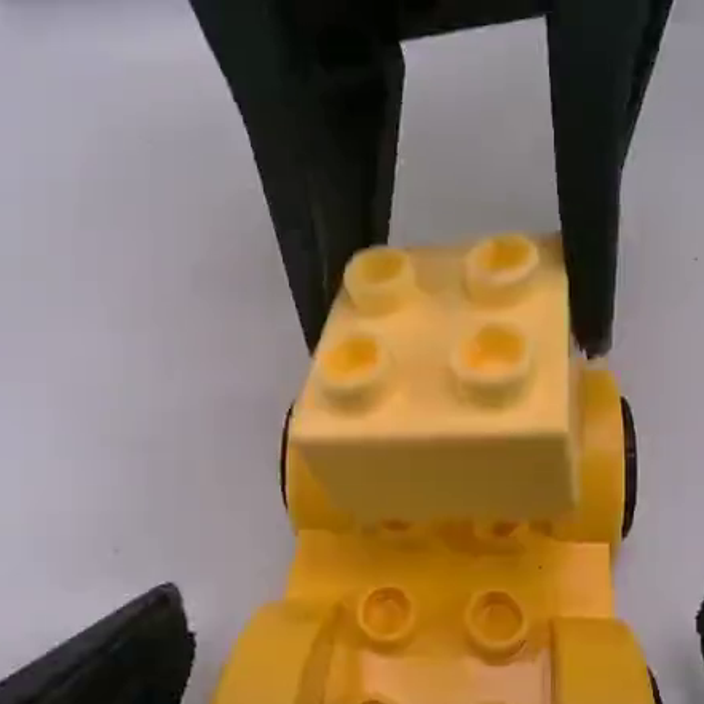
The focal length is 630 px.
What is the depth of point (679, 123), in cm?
21.8
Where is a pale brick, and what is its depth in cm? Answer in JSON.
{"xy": [438, 474], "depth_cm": 8.3}
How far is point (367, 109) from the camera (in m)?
0.12
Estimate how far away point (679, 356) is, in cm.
15.2
